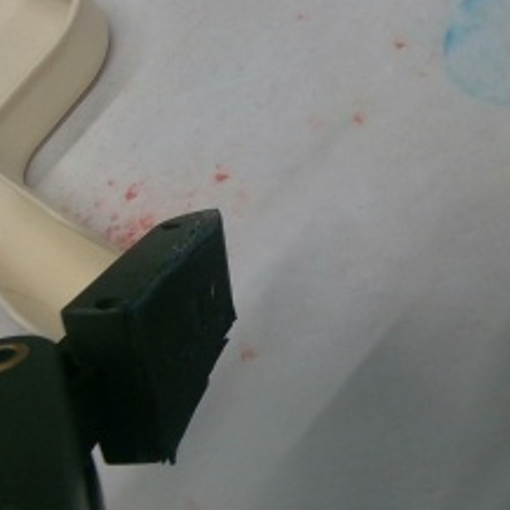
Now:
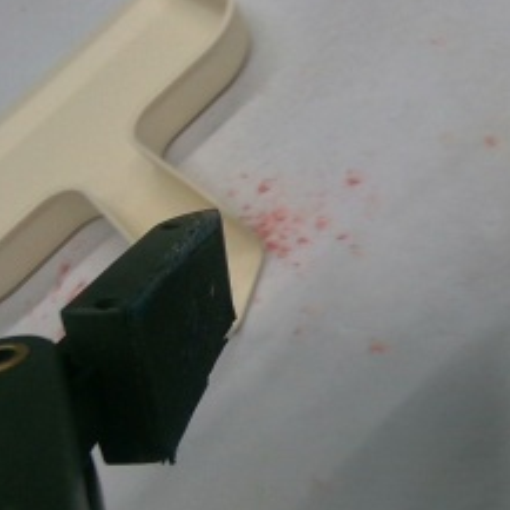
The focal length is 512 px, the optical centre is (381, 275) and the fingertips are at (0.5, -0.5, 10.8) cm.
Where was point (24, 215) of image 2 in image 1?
out of view
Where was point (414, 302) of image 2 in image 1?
[285, 300]
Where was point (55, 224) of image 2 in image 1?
out of view
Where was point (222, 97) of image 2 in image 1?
[86, 98]
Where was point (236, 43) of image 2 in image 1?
[94, 36]
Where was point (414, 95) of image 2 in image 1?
[281, 76]
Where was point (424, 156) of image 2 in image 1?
[292, 142]
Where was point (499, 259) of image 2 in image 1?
[369, 245]
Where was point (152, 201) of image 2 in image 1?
[1, 227]
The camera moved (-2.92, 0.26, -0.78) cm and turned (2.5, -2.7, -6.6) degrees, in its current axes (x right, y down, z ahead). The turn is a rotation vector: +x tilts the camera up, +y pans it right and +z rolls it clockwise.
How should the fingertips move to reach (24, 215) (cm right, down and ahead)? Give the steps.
Match in image 1: out of view, so can't triangulate
Depth by eye ~ 17.0 cm
Right of the camera = (x - centre x) * depth / focal length = (24 - 381) * 17.0 / 512 = -11.9 cm
Down from the camera = (y - centre y) * depth / focal length = (215 - 275) * 17.0 / 512 = -2.0 cm
From the fingertips = (right, down, depth) - fingertips = (-11.9, -2.0, 17.0) - (0.5, -0.5, 10.8) = (-12.4, -1.5, 6.2) cm
If I closed now, would that point be between the fingertips? no
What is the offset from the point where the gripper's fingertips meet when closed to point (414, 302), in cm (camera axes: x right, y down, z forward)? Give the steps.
Match in image 1: (285, 300)
Lens distortion: small
With the camera's turn undone = (285, 300) rotated by (-2.5, 2.7, 6.6) degrees = (306, 312)
Parallax in x = 306 - 414 = -108 px
Pixels from centre = 306 - 381 = -75 px
Depth = (focal length * move right - pixels from centre * move ahead) / parallax = (512 * (-2.92) - (-75) * (-0.78)) / (-108) = (-1495.04 - 58.5) / (-108) = -1553.54 / (-108) = 14.4 cm
Right of the camera = (x - centre x) * depth / focal length = (414 - 381) * 14.4 / 512 = 0.9 cm
Down from the camera = (y - centre y) * depth / focal length = (302 - 275) * 14.4 / 512 = 0.8 cm
From the fingertips = (right, down, depth) - fingertips = (0.9, 0.8, 14.4) - (0.5, -0.5, 10.8) = (0.4, 1.3, 3.6) cm
If I closed now, would that point be between the fingertips? no
